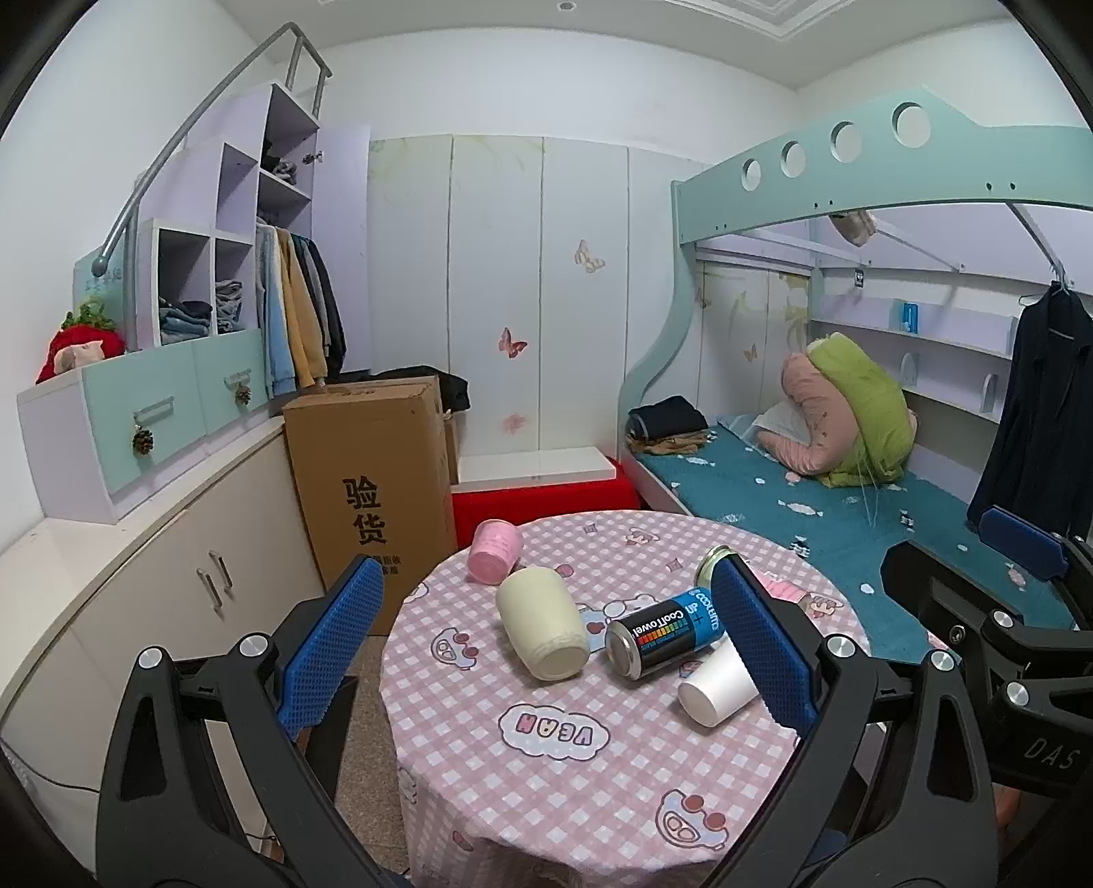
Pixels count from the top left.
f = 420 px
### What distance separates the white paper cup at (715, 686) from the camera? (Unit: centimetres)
28.5 cm

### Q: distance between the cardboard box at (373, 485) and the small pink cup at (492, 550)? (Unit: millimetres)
748 mm

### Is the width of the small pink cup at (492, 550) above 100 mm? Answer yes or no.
no

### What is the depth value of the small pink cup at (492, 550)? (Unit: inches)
19.9 in

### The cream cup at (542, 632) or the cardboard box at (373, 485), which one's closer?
the cream cup

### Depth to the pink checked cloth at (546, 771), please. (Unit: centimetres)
26.2 cm

